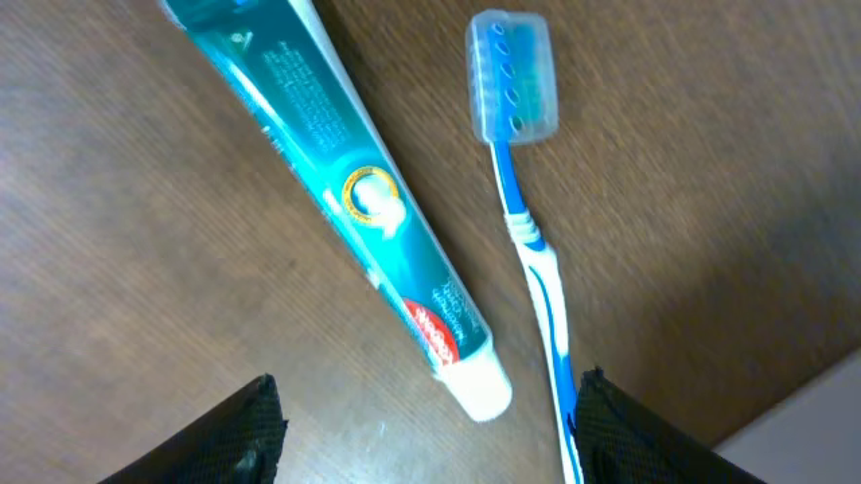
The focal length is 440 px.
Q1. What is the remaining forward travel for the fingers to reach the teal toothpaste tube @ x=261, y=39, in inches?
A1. Approximately 2.0 in.

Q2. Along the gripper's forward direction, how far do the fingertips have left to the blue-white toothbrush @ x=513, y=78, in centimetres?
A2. Approx. 6.2 cm.

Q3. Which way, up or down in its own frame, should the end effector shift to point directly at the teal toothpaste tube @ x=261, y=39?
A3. The gripper should go up.

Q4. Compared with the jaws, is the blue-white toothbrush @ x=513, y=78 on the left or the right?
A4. Right, judging by the image.

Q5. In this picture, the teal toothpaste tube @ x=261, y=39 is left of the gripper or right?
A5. Going by the photo, left.

